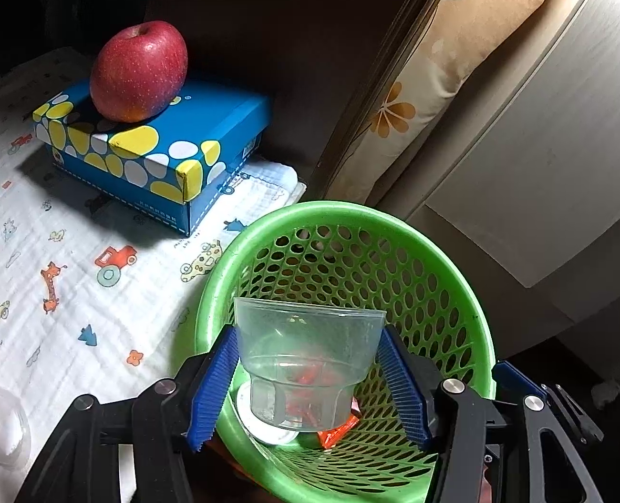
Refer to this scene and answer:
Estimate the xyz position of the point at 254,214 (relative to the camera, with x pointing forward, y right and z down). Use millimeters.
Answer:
(285, -54, -37)

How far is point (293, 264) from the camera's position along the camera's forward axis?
0.996 ft

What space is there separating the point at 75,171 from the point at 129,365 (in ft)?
0.699

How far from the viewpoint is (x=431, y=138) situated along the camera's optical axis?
26.35 inches

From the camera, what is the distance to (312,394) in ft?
0.323

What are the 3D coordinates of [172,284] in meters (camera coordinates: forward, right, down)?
(0.224, -0.114, 0.027)

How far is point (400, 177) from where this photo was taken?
81.1 centimetres

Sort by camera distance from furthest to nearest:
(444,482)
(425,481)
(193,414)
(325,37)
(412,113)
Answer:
1. (412,113)
2. (325,37)
3. (425,481)
4. (193,414)
5. (444,482)

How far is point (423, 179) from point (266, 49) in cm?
48.4

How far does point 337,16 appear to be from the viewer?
20.4 centimetres

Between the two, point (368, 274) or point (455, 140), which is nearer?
point (368, 274)

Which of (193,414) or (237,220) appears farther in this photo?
(237,220)

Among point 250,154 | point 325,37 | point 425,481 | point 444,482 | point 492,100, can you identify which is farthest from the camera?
point 492,100

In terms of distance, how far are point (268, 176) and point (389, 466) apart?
327mm

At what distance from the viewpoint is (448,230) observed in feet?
1.925

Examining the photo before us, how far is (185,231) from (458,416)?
0.811 feet

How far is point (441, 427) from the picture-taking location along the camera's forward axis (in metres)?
0.061

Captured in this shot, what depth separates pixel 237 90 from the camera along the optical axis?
261 mm

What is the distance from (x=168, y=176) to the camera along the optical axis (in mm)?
187

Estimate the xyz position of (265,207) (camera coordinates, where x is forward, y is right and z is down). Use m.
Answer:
(0.291, -0.044, -0.044)

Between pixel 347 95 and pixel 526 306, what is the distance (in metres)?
0.731

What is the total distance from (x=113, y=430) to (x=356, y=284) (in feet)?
1.039

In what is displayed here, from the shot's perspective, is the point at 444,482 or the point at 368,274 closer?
the point at 444,482
